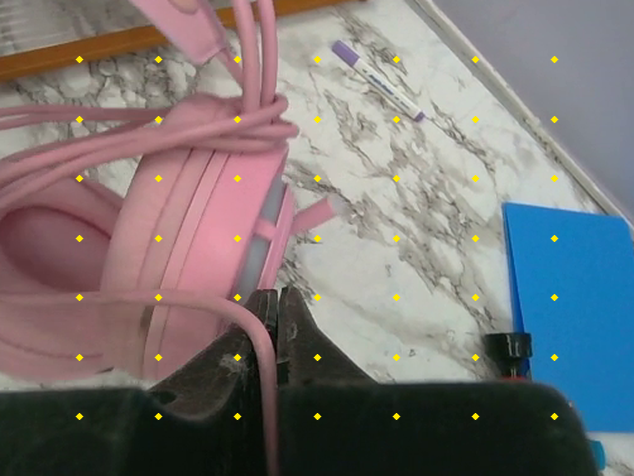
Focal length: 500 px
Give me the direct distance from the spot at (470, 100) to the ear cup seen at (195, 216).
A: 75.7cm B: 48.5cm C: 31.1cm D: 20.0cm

B

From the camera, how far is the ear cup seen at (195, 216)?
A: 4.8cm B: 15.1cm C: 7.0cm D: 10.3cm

B

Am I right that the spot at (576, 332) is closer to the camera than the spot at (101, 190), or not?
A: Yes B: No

B

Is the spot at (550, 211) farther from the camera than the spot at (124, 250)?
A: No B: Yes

B

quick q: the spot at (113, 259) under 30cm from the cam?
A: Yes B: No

A

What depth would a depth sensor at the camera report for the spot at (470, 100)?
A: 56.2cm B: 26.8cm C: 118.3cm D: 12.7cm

A

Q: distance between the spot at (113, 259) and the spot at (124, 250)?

0.5cm

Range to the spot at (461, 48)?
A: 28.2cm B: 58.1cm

B

